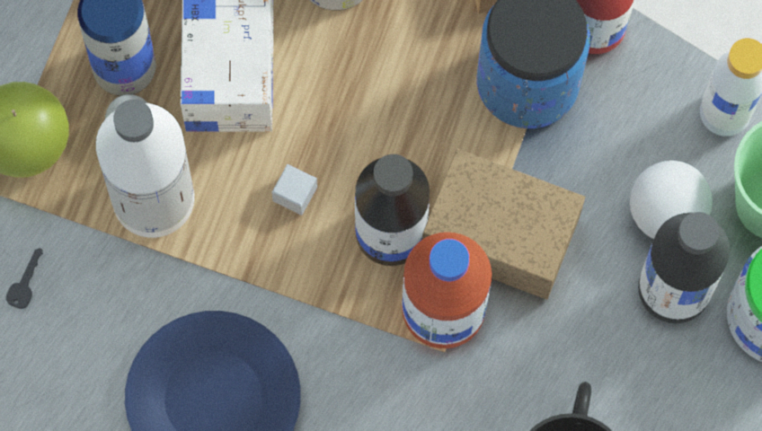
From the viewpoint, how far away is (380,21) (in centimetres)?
225.2

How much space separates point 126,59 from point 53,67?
114mm

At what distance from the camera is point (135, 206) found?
2116 mm

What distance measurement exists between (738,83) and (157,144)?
46.4 centimetres

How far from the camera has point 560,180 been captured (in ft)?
7.27

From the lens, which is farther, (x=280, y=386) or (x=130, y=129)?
(x=280, y=386)

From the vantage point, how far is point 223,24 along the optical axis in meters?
2.17

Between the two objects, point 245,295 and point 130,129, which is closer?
point 130,129

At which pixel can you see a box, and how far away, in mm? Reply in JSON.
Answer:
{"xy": [508, 220], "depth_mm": 2143}

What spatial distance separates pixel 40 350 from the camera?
217.1 cm

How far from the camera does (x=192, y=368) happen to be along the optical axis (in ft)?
7.10

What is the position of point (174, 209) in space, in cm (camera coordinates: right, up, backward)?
(-16.6, 0.5, -214.8)

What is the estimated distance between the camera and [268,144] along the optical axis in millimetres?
2220

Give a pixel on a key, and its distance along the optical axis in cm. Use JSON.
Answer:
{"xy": [22, 287], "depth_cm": 218.2}

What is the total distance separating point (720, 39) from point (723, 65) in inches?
40.44

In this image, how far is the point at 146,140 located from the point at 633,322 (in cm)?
43.7

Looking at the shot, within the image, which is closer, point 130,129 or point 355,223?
point 130,129

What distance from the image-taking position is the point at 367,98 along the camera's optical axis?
2.23 meters

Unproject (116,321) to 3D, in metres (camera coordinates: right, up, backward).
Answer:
(-0.216, -0.087, -2.178)
